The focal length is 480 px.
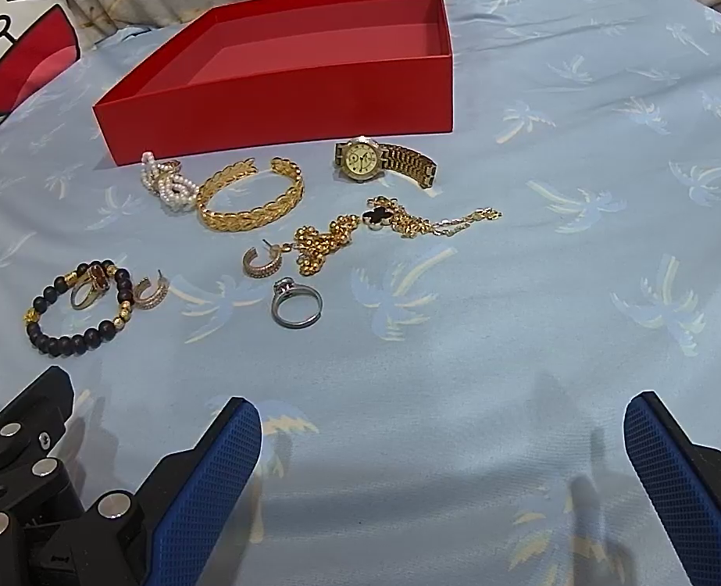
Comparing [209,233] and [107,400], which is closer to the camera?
[107,400]

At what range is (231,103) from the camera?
10.62 inches

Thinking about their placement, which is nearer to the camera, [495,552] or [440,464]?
[495,552]

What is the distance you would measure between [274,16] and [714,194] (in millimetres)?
433

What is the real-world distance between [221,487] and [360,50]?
15.51 inches

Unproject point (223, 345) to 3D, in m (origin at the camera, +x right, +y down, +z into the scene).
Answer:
(-0.053, 0.020, 0.182)

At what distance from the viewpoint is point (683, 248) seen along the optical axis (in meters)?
0.180

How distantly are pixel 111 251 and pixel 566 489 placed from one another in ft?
0.787

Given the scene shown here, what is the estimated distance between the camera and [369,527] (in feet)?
0.416

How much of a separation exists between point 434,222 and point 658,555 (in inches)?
6.45

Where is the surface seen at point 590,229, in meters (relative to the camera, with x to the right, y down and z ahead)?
(0.102, -0.028, 0.198)

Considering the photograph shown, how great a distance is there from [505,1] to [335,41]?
18.0 cm

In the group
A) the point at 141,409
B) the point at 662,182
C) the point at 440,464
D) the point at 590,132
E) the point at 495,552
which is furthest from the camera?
the point at 590,132

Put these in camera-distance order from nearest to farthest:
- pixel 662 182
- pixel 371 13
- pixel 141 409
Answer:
pixel 141 409, pixel 662 182, pixel 371 13

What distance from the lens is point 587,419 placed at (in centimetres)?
13.7

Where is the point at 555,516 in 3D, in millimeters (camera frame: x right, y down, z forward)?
(52, 64, 119)

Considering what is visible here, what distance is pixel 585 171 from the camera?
231 mm

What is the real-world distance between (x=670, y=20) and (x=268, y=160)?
0.432m

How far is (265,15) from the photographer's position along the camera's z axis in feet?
1.429

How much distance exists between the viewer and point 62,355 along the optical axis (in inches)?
7.55

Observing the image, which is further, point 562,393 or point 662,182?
point 662,182

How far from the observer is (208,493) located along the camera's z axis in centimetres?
9.1

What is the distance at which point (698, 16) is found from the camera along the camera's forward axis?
0.379 m
